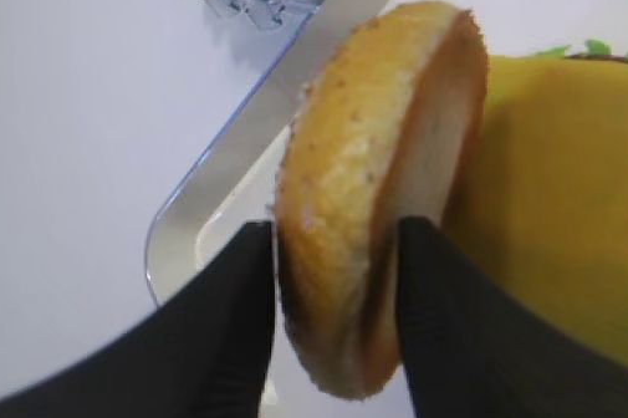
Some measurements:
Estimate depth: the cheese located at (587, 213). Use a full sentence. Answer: In this image, the depth of the cheese located at (587, 213) is roughly 15.2 cm.
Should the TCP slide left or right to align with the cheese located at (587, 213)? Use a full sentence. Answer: Measured against the claw, the cheese located at (587, 213) lies right.
